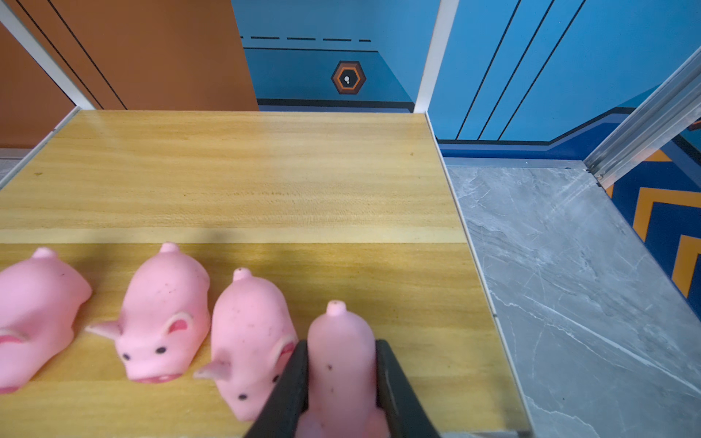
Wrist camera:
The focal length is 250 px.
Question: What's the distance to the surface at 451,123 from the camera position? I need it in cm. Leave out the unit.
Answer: 39.8

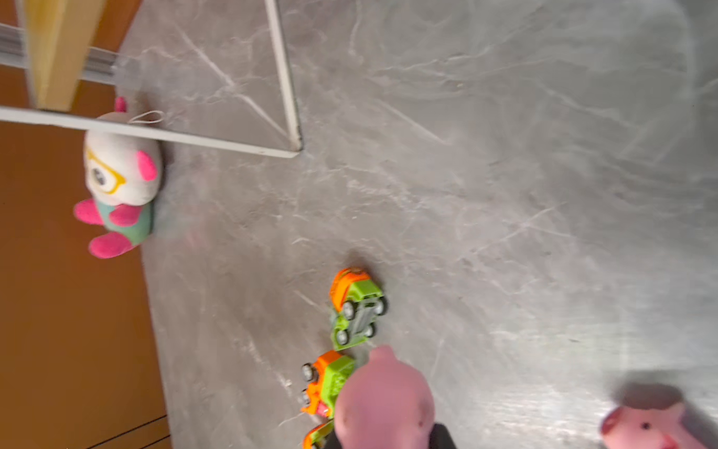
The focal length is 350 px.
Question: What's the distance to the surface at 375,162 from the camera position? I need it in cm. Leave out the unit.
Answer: 25.4

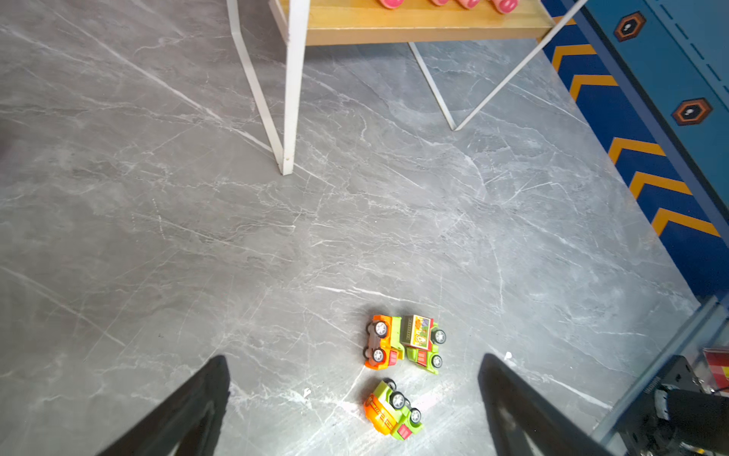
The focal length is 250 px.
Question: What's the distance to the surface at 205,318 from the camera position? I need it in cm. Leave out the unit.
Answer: 23.3

